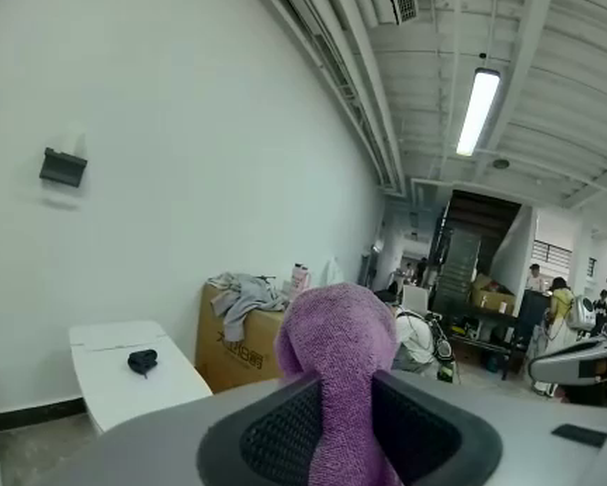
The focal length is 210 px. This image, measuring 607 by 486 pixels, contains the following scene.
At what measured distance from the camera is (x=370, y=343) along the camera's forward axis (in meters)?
0.098

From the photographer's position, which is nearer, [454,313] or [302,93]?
[302,93]

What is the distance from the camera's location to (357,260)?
3369mm

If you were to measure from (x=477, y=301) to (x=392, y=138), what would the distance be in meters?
2.461

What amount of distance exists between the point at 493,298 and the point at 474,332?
0.550 metres

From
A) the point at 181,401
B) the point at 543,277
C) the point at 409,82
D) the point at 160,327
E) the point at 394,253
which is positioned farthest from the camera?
the point at 394,253

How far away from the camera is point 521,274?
2.148 m

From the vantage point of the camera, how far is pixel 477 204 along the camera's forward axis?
292.3cm

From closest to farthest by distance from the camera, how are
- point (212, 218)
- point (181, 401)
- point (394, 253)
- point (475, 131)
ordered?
1. point (181, 401)
2. point (212, 218)
3. point (475, 131)
4. point (394, 253)

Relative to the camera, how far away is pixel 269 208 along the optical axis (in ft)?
5.078

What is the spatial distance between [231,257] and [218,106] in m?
0.869

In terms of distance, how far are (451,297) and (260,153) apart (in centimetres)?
310.9

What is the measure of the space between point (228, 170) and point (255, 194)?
9.86 inches

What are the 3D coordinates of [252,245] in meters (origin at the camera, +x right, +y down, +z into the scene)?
(-0.350, 0.012, 1.469)

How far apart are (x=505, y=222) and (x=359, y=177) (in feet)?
9.351

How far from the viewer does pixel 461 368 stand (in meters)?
1.907

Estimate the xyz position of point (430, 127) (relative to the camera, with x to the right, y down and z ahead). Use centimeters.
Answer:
(144.4, -144.4, 214.1)

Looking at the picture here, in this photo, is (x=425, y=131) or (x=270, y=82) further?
(x=425, y=131)

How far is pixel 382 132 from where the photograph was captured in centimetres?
224.1

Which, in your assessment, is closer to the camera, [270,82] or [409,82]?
[270,82]

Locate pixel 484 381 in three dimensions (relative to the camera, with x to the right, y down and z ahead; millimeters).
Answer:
(2040, 1575, 1584)

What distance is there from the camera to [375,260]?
377.4cm

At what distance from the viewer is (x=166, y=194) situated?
0.957 meters
